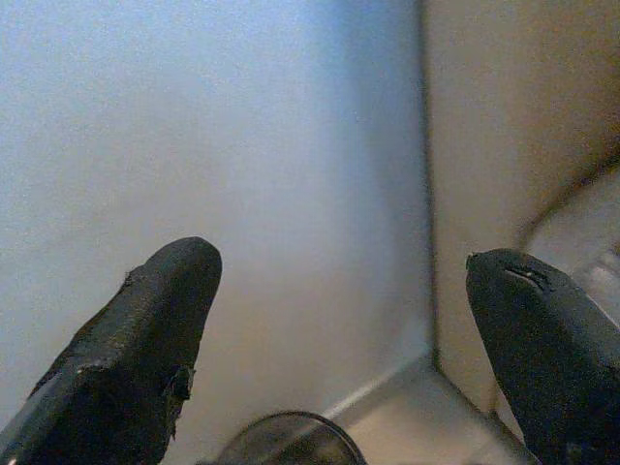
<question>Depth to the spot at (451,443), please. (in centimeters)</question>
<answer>78.4</answer>
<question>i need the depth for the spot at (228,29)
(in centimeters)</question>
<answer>33.6</answer>
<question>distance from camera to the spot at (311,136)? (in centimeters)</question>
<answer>42.4</answer>
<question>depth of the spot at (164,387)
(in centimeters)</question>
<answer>7.0</answer>
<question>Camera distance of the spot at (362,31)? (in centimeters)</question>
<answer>38.5</answer>
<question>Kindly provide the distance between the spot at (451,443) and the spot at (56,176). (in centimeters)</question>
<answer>81.9</answer>
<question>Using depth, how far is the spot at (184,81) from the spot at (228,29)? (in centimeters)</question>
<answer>5.8</answer>
